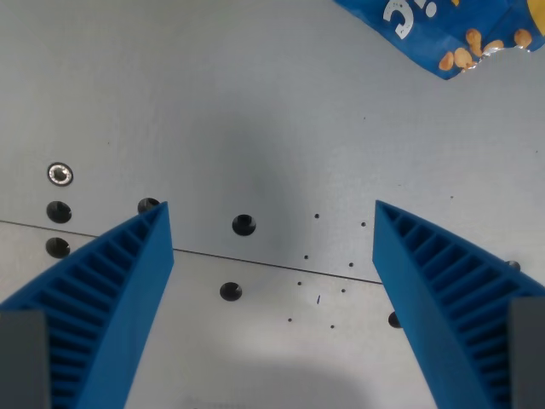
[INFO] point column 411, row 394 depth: 18.3 in
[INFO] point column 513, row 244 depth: 15.6 in
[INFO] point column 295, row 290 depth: 16.3 in
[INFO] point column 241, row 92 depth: 13.5 in
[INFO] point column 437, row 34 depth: 12.0 in
